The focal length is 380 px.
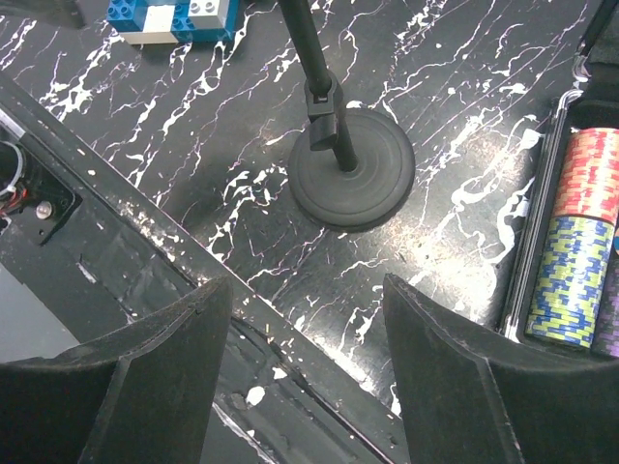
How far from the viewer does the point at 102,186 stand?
415 millimetres

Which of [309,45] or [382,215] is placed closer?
[309,45]

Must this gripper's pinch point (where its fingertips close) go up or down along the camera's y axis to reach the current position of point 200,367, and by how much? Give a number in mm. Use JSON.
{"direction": "down", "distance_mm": 18}

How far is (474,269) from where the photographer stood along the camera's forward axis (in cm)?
31.3

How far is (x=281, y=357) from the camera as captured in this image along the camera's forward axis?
34.2cm

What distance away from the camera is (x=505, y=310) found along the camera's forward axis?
0.945 ft

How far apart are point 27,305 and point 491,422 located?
47.4 centimetres

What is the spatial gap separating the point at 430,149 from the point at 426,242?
8.5 cm

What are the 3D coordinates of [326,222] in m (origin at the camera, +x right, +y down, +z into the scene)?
(0.015, -0.012, 0.345)

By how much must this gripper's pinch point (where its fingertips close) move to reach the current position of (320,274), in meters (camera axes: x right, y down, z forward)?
(0.011, 0.014, 0.190)

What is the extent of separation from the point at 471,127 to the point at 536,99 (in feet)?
0.195

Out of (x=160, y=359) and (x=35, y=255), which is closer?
(x=160, y=359)

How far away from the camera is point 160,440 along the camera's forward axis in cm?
8.0

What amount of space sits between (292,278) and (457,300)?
0.467ft

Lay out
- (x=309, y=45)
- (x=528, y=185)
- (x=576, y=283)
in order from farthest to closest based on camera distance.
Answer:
(x=528, y=185)
(x=576, y=283)
(x=309, y=45)

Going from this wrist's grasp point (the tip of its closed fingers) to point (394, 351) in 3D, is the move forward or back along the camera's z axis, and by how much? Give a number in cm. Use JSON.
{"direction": "back", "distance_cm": 1.9}

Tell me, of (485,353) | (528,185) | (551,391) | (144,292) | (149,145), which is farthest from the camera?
(149,145)

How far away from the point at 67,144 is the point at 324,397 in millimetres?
396

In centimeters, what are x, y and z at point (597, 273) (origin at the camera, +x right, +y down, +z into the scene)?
(19.5, 2.5, 25.4)

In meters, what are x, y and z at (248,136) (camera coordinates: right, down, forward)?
(-0.062, -0.099, 0.380)

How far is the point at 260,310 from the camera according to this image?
35.5 cm

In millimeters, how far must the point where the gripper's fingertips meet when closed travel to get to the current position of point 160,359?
76

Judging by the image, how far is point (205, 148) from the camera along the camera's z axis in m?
0.388

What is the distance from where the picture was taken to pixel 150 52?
16.76 inches

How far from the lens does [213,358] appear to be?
0.403 feet
